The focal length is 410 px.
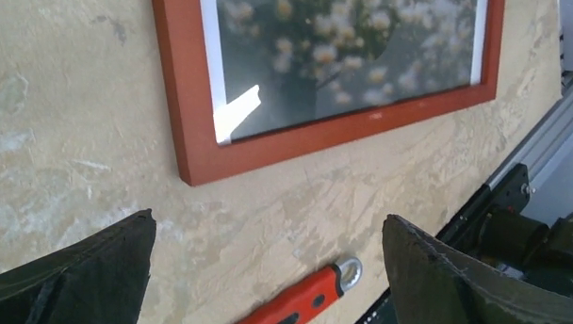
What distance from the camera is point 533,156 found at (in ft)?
1.789

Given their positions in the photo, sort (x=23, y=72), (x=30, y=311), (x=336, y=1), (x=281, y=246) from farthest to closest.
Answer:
(x=281, y=246) → (x=336, y=1) → (x=23, y=72) → (x=30, y=311)

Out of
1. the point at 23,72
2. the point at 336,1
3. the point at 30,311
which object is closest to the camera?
the point at 30,311

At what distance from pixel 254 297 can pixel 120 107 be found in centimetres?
17.8

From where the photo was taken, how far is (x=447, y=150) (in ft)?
1.377

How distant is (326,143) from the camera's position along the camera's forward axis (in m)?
0.298

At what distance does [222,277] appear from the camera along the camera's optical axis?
0.968ft

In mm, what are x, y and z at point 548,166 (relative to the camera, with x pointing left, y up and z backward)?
(-380, -6, -577)

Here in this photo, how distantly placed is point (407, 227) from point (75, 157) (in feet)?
0.590

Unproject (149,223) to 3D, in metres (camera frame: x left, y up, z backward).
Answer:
(0.047, -0.021, -0.139)

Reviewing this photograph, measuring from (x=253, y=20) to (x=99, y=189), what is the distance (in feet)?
0.446

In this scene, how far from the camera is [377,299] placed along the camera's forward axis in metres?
0.422

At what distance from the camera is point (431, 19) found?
342 millimetres

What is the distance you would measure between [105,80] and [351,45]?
0.173m

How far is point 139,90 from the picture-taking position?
0.751 feet

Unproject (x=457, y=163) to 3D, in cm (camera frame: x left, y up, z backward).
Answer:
(-18.7, -0.1, -43.9)

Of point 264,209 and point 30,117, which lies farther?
point 264,209

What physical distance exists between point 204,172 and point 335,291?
17.3 centimetres

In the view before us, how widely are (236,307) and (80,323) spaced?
0.228m

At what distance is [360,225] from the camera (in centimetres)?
36.9

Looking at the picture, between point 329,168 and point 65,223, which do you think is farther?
point 329,168

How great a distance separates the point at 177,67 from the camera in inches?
8.75
